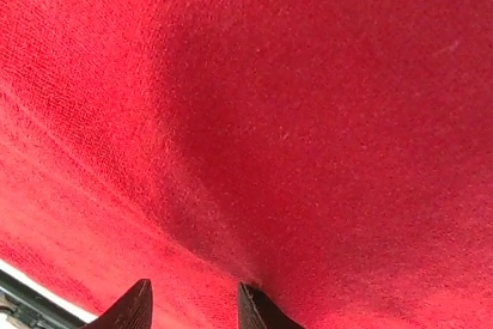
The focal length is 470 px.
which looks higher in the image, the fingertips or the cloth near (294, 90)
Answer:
The cloth near (294, 90) is higher in the image.
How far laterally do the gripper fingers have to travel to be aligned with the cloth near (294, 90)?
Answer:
In the left-right direction, the cloth near (294, 90) is displaced from the claw by 1.9 centimetres right.
